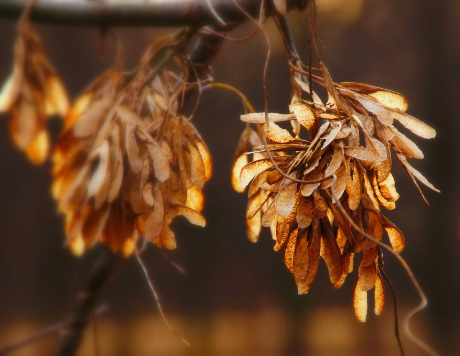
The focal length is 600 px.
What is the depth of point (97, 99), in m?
0.46
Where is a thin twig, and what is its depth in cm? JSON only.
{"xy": [158, 299], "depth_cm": 41.5}
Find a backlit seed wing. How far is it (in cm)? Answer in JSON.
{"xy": [360, 303], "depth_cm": 38.3}
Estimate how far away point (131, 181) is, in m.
0.39
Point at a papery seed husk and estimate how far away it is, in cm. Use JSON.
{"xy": [300, 258], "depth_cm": 36.0}
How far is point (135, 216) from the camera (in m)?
0.40
